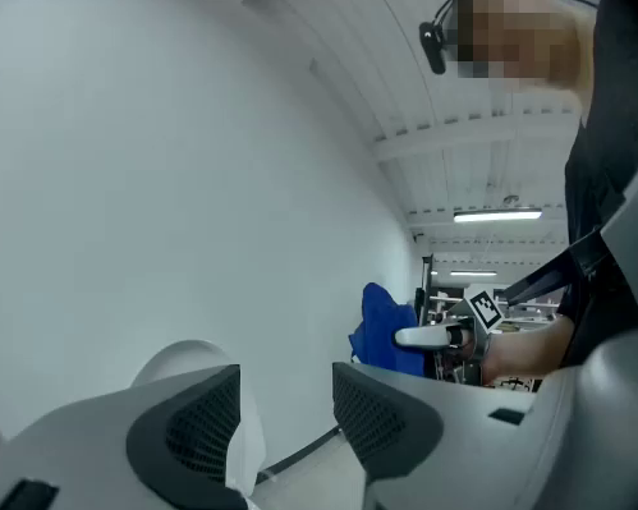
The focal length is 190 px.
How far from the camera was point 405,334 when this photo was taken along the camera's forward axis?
0.238 meters

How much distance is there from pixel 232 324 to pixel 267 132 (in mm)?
729

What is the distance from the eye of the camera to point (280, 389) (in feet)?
2.065

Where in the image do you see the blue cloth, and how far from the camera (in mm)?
(382, 325), 250 mm

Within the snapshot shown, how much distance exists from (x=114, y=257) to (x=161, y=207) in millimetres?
165

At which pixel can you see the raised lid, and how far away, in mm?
(187,364), 368 mm

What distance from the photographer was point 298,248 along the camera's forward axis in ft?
2.563

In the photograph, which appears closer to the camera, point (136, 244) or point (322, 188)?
point (136, 244)

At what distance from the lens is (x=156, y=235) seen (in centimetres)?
36.3

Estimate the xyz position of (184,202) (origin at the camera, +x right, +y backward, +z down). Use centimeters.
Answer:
(-34.6, -42.6, -14.5)

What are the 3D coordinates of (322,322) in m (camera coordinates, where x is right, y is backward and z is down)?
(0.023, -0.882, 0.320)

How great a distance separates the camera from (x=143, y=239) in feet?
1.109

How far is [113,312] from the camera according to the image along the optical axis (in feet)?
0.859

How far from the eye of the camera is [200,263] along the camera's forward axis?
448mm

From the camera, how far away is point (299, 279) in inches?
30.45

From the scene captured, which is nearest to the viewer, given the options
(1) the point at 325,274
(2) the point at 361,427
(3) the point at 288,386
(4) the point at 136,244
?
(2) the point at 361,427

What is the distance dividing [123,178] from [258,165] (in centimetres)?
43.6

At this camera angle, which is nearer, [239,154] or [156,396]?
[156,396]

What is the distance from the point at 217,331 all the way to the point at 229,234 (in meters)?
0.285
